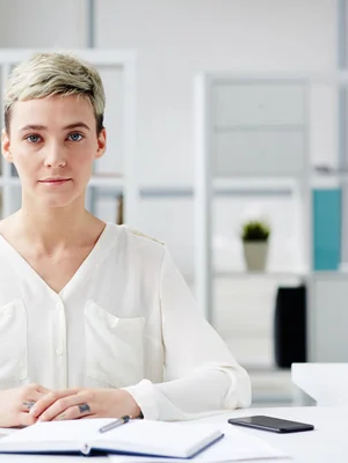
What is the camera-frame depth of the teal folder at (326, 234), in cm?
493.6
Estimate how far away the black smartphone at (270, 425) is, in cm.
211.5
